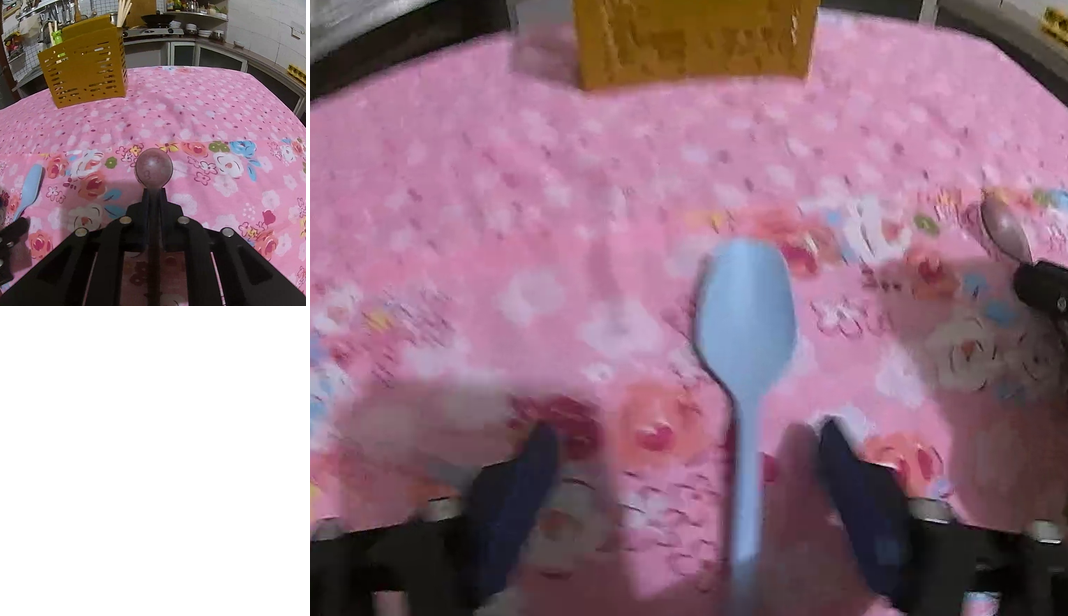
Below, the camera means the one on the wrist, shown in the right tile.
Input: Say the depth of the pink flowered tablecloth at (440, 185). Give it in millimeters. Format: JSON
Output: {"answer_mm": 188}
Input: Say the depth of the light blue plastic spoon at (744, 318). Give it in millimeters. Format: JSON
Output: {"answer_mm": 142}
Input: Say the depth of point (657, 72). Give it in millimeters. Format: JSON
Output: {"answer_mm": 241}
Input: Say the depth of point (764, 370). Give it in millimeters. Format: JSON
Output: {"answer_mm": 134}
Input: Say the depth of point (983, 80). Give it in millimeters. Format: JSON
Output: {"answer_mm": 314}
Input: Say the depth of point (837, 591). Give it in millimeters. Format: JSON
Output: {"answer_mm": 98}
